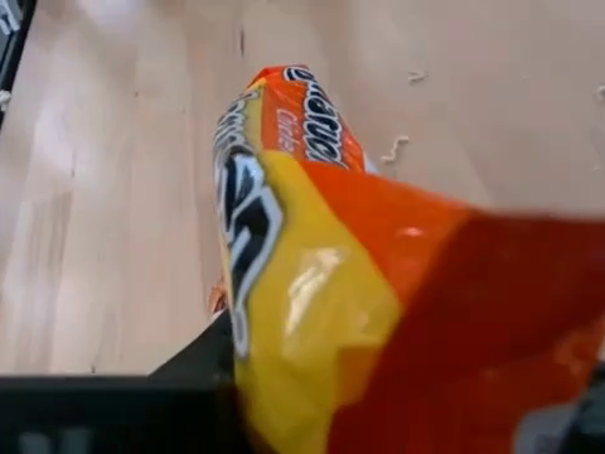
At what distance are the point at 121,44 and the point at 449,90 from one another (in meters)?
0.269

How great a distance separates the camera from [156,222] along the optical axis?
230 mm

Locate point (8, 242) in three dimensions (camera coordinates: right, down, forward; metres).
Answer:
(-0.198, 0.011, 0.259)

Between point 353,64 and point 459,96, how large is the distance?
0.216ft

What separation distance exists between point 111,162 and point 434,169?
203 millimetres

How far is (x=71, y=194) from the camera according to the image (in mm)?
264

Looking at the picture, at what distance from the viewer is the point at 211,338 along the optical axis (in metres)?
0.069

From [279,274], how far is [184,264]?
0.528 ft

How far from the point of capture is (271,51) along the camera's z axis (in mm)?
274

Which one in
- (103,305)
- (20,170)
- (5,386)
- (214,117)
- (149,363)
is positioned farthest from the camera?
(20,170)

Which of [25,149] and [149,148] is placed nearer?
[149,148]

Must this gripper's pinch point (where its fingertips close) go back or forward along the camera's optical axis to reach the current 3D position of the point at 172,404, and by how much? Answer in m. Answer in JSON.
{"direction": "back", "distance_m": 0.075}

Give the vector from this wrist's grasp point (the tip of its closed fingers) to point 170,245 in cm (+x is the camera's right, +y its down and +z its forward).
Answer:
(-7.3, -0.9, 11.0)

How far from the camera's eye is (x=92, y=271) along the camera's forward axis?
0.739ft

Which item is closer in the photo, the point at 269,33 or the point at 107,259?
the point at 107,259

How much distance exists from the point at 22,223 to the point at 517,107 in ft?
0.997

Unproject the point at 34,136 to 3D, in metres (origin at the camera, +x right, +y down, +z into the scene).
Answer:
(-0.214, -0.072, 0.310)

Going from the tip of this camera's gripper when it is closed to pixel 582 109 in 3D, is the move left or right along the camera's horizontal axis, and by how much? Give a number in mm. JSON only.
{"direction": "right", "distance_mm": 124}

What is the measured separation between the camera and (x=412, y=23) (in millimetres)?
250

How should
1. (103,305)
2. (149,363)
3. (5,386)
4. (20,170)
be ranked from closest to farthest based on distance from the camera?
(5,386) < (149,363) < (103,305) < (20,170)

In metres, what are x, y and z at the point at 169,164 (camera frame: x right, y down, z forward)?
(-0.083, -0.039, 0.250)

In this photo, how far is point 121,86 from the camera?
0.306 m

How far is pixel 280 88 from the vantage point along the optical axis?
0.110 m

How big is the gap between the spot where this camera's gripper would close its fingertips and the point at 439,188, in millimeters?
109

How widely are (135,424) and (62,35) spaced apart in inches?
17.64

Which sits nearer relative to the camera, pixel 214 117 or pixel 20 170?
pixel 214 117

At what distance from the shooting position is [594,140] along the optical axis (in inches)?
7.27
